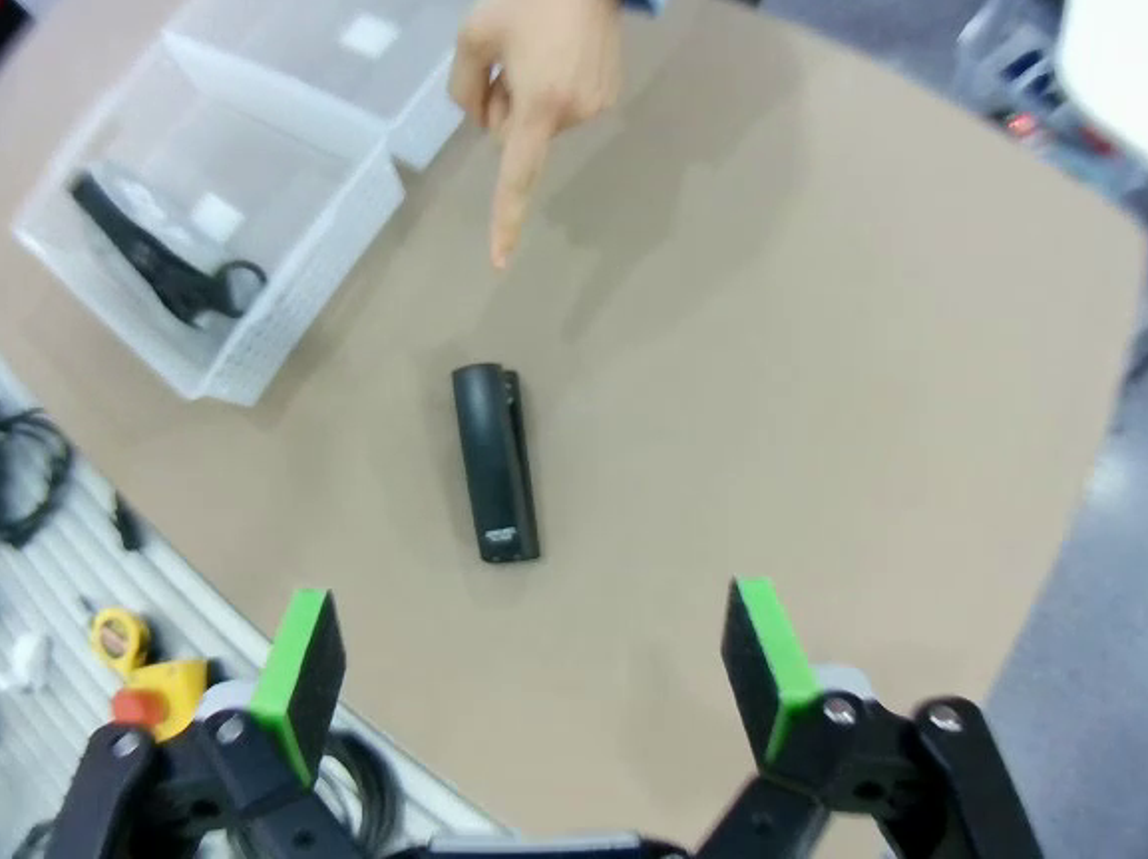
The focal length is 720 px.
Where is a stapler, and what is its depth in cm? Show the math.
Position in the image: (492, 460)
Endpoints: (483, 365), (507, 562)
Apparent size = √((507 − 483)² + (562 − 365)²) = 198 px
Physical size ≈ 11.3 cm
Distance = focal length × physical size ÷ apparent size = 720 × 11.3 ÷ 198 = 41.1 cm
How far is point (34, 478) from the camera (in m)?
0.679
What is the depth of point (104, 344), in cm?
53.6
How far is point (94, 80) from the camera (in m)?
0.637
